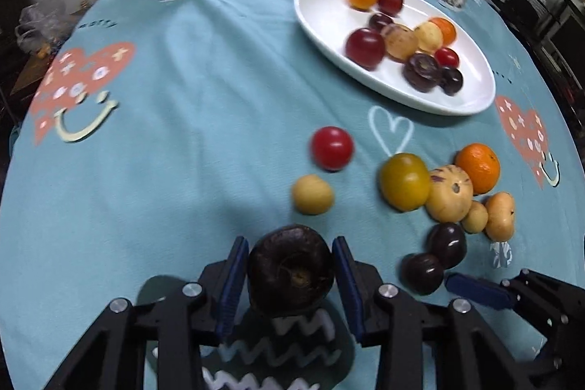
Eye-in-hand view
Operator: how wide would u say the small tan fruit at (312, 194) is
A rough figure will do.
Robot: About 1 inch
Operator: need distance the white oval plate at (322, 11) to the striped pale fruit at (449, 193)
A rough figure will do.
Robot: About 9 inches
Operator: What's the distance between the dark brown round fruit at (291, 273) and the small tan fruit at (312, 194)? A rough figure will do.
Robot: About 2 inches
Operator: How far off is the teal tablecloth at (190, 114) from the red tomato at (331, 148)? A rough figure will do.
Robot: About 4 inches
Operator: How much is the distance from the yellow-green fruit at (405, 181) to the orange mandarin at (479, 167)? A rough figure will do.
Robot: About 3 inches
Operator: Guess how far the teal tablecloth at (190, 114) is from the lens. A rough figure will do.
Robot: About 7 inches
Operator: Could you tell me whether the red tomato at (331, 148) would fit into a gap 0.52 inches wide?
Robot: Nope
